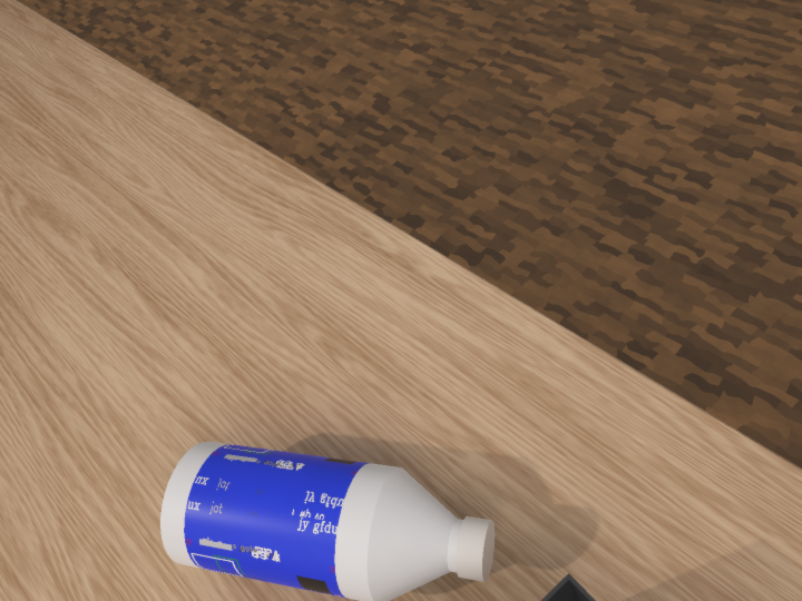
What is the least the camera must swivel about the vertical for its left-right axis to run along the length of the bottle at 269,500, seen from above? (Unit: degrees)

14

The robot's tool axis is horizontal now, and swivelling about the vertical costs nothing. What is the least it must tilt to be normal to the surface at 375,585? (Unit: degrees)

20

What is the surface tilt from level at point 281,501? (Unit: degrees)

5

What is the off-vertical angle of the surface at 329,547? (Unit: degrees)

56

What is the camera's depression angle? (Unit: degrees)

51

